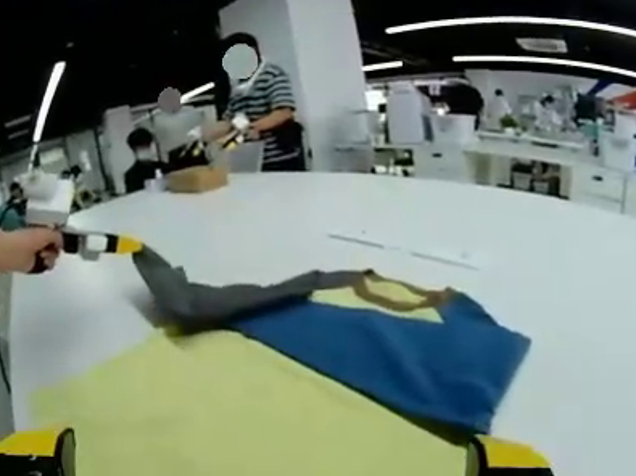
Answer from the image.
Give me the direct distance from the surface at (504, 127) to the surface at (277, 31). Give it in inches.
140.2
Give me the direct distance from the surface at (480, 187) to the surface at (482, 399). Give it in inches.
32.5
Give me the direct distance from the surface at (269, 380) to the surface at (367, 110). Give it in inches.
109.0
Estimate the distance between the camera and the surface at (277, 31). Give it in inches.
111.5
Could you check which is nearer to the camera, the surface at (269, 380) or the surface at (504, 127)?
surface at (269, 380)
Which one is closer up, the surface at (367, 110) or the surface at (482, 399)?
surface at (482, 399)
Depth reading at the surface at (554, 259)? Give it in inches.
17.9
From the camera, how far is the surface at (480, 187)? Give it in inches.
36.1
